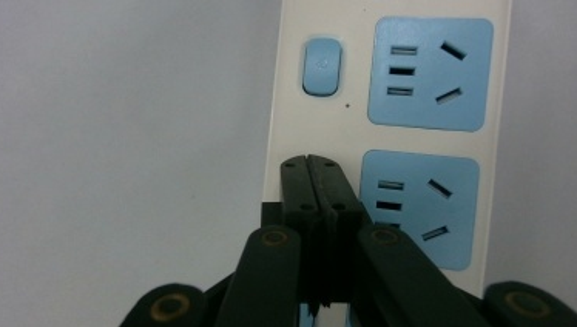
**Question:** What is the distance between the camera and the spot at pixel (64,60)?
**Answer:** about 0.159 meters

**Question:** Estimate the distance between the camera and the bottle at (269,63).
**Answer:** not in frame

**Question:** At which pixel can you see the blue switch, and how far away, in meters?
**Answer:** (321,67), 0.108 meters

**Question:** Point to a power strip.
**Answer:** (386,74)

